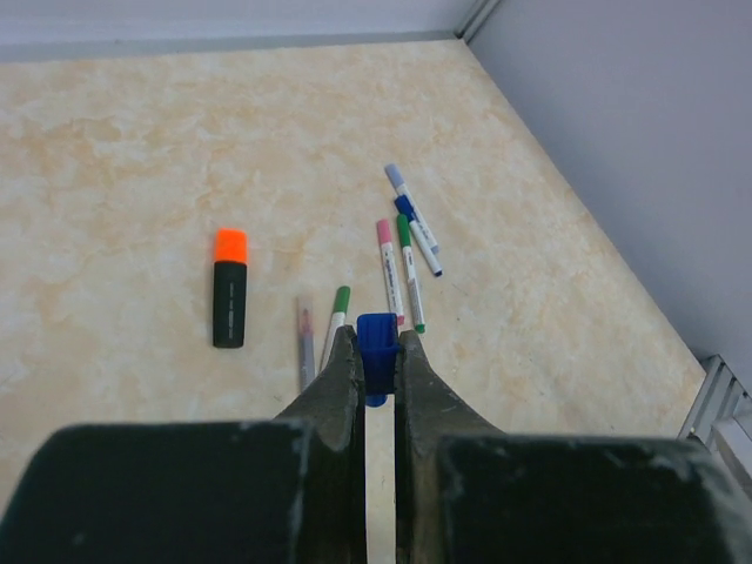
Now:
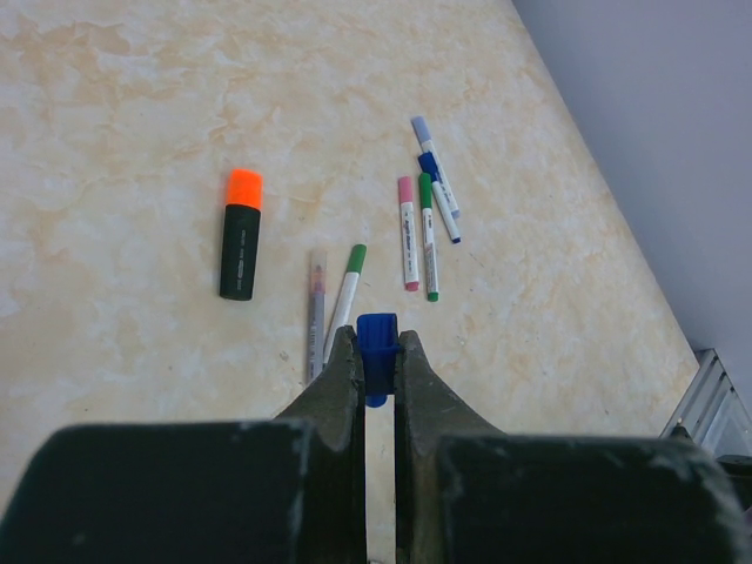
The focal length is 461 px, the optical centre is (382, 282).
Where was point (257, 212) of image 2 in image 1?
[244, 265]
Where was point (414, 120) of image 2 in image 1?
[387, 168]
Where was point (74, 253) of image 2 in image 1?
[77, 318]
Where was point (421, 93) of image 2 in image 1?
[392, 143]
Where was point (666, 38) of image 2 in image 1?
[617, 67]
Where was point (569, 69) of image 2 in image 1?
[534, 105]
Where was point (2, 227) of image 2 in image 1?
[13, 301]
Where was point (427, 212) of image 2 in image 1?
[406, 250]
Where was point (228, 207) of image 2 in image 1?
[216, 264]
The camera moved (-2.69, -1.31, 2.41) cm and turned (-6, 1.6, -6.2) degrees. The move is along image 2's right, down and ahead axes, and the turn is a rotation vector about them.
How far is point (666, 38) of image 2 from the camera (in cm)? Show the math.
Match in image 1: (617, 67)
Lens distortion: small
With the camera's turn undone = (617, 67) rotated by (6, -1.6, 6.2) degrees = (638, 37)
Shift in x = 638 - 666 = -28 px
Pixels from centre = 638 - 382 = 256 px
Depth = (focal length × move right - pixels from centre × move ahead) / shift = (461 × (-2.69) - 256 × 2.41) / (-28) = (-1240.09 - 616.96) / (-28) = -1857.05 / (-28) = 66.3 cm
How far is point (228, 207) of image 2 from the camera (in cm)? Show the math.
Match in image 1: (216, 264)
Lens distortion: small
With the camera's turn undone = (216, 264) rotated by (6, -1.6, 6.2) degrees = (205, 196)
Shift in x = 205 - 228 = -23 px
Pixels from centre = 205 - 382 = -177 px
Depth = (focal length × move right - pixels from centre × move ahead) / shift = (461 × (-2.69) - (-177) × 2.41) / (-23) = (-1240.09 - (-426.57)) / (-23) = -813.52 / (-23) = 35.4 cm
